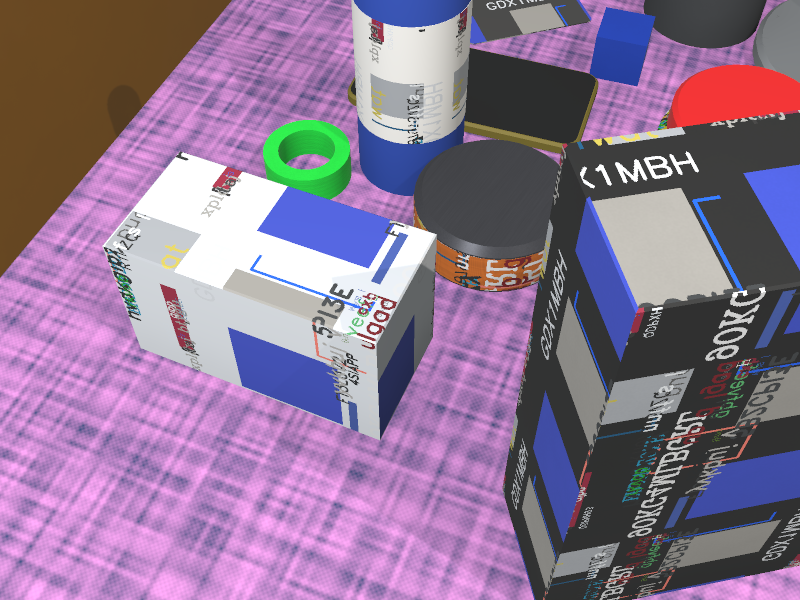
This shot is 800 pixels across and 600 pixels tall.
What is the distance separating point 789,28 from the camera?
0.619 meters

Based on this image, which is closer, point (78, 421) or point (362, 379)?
point (362, 379)

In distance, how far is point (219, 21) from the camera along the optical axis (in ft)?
2.128

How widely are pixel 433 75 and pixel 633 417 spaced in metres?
0.258

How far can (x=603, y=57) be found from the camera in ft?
1.963

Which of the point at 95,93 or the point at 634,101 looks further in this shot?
the point at 95,93

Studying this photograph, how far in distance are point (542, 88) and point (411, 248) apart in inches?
8.59

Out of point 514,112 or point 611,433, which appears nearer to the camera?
point 611,433

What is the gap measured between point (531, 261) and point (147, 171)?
232 millimetres

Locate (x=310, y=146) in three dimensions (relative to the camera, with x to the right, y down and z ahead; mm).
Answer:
(-52, -89, 567)

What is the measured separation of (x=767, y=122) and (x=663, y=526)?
0.151 m

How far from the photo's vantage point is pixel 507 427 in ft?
1.507

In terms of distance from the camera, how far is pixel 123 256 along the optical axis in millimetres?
424

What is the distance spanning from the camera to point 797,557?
16.03 inches

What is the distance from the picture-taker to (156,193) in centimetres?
44.3

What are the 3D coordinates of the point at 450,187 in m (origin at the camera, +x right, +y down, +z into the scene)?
(0.026, -0.059, 0.506)

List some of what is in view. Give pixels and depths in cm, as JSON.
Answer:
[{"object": "box", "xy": [277, 290], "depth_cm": 40.8}]

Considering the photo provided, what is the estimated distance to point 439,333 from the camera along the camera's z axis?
493mm
